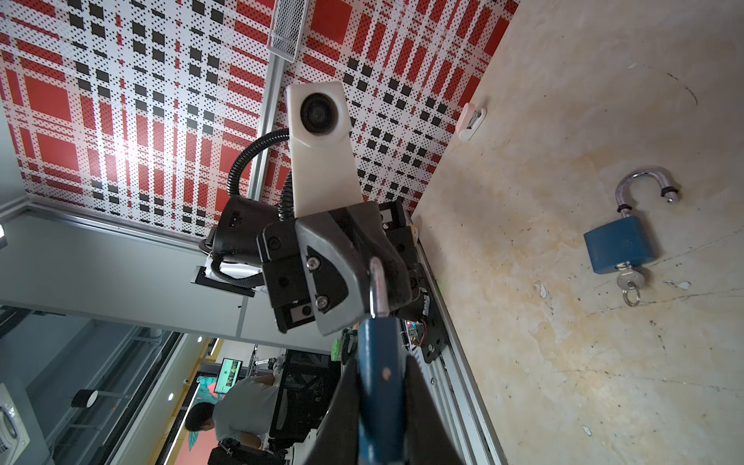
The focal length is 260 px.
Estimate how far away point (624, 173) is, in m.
0.262
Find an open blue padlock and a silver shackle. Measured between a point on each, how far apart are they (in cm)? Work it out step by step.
Open blue padlock: pixel (619, 250), depth ~ 23.6 cm
Silver shackle: pixel (377, 288), depth ~ 8.9 cm
Gap in the image plane ~ 22.0 cm
Depth gap = 23.6 - 8.9 = 14.7 cm
Total distance = sqrt(gap in the image plane**2 + depth gap**2) = sqrt(22.0**2 + 14.7**2) = 26.5 cm
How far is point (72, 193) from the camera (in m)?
0.669
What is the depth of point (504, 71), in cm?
49.9
